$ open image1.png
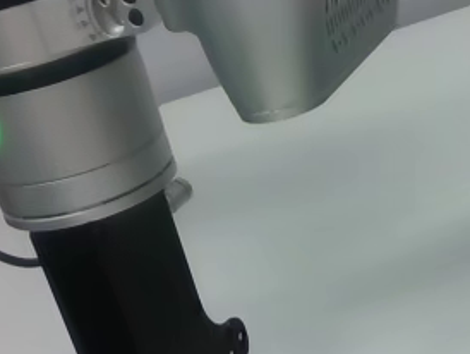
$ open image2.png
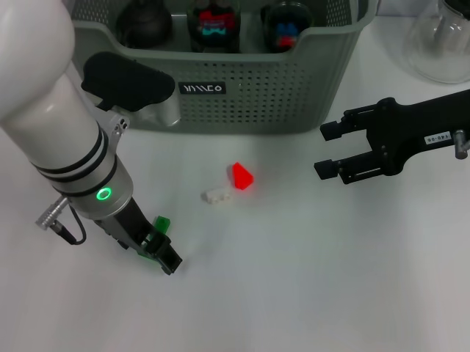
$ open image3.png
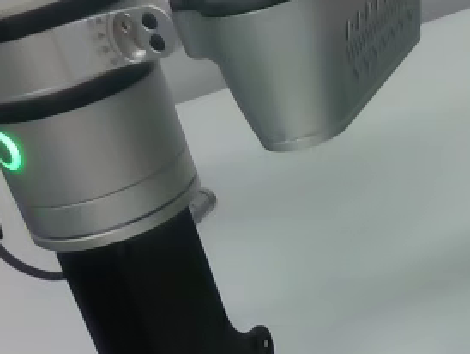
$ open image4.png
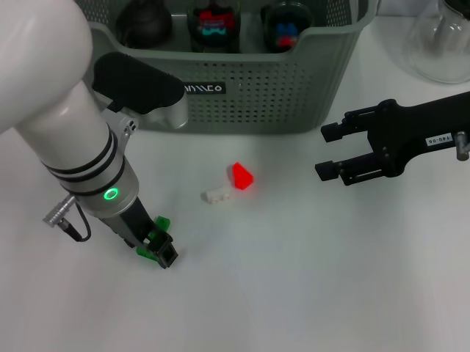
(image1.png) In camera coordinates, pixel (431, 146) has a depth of 62.0 cm.
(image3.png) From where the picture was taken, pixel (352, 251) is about 55.3 cm away.
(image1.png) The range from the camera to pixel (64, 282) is 32.9 cm.
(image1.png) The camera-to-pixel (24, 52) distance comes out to 30.1 cm.
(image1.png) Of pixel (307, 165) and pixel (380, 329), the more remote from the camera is pixel (307, 165).
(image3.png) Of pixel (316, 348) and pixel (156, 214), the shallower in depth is pixel (156, 214).
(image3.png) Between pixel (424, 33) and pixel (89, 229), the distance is 50.8 cm.
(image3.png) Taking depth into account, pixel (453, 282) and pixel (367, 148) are 16.2 cm apart.
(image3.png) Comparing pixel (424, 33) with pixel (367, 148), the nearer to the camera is pixel (367, 148).
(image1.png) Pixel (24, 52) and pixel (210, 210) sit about 34.2 cm from each other.
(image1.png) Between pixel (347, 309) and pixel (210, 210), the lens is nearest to pixel (347, 309).
